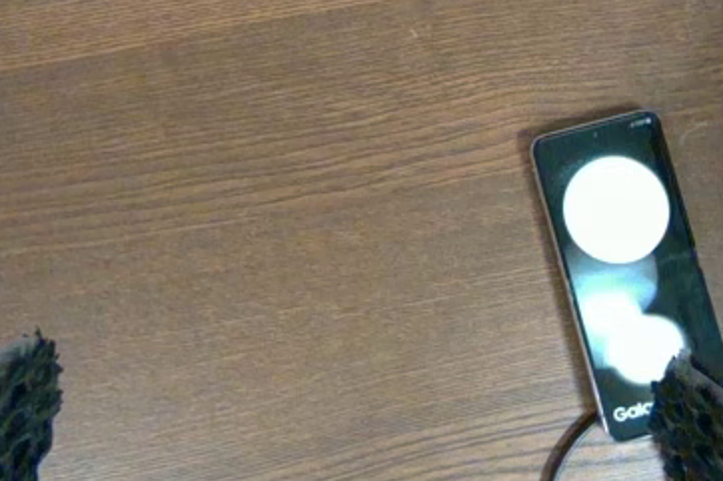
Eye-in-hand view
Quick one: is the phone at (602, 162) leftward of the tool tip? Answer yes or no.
no
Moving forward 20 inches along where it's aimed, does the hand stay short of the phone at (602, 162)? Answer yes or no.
no
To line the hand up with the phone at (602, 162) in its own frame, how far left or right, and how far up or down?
4.9 inches right, 3.3 inches down
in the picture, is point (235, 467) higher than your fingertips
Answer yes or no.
no
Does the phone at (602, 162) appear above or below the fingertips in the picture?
above
